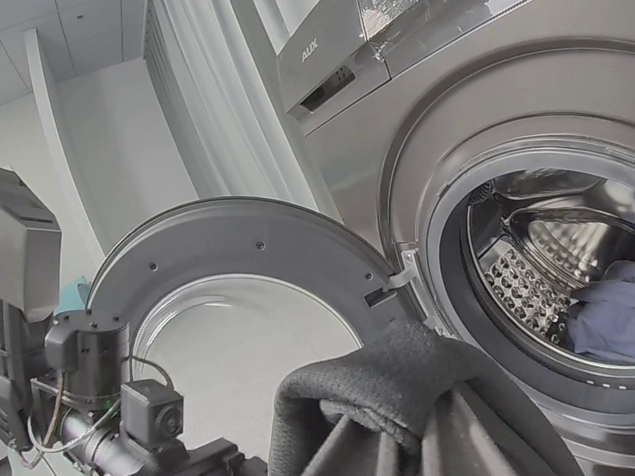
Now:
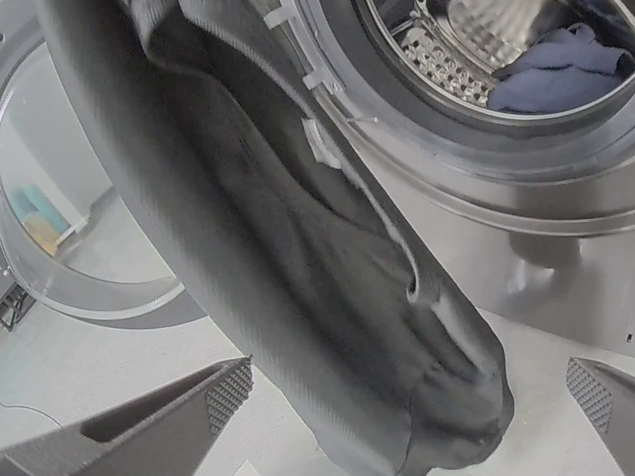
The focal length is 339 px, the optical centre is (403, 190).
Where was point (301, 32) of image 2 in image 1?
[420, 289]
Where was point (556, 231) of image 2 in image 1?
[625, 464]
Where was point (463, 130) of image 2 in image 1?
[552, 377]
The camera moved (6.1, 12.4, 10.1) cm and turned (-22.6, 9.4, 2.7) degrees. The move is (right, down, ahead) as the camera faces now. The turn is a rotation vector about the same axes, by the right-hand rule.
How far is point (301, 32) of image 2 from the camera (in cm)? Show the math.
Same point in image 1: (420, 289)
Lens distortion: too large to triangulate
Depth ≈ 33.8 cm
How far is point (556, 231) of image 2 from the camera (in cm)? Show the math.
Same point in image 1: (625, 464)
Lens distortion: too large to triangulate
Depth ≈ 30.5 cm
